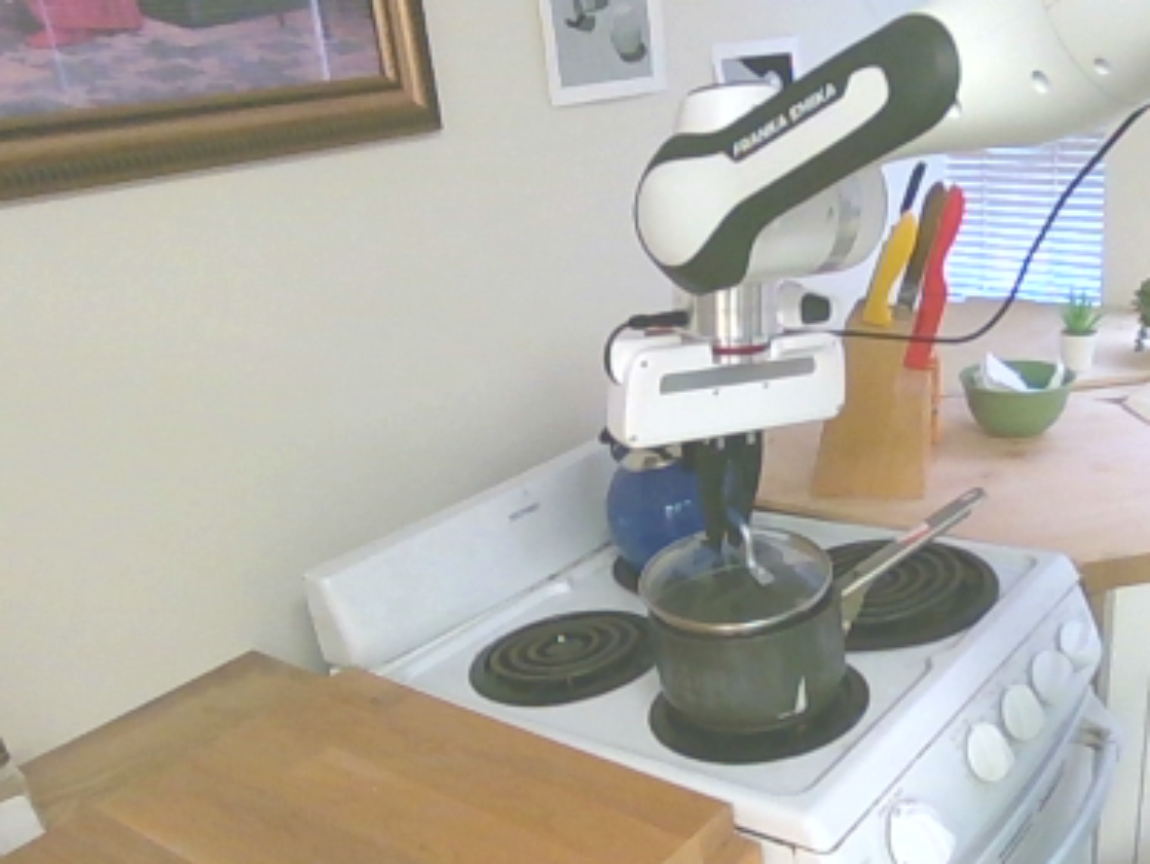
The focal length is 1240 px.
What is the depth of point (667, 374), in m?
0.921
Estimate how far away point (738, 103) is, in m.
0.862
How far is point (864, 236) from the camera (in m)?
0.839
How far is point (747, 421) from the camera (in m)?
0.966
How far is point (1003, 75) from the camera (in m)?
0.645
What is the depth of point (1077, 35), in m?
0.615
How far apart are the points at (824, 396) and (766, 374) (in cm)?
5.8
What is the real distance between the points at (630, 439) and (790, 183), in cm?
26.5
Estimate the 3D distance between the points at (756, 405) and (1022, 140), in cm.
33.7
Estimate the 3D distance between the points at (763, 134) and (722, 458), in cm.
30.6
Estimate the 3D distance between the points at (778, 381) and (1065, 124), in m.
0.350
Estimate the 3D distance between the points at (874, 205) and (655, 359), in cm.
19.4
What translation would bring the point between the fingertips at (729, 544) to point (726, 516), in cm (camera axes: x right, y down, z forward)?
-0.2, -2.2, -2.3
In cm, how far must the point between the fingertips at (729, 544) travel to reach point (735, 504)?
3.6
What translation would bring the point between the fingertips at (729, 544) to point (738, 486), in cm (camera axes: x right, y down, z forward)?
0.8, -4.7, -2.5
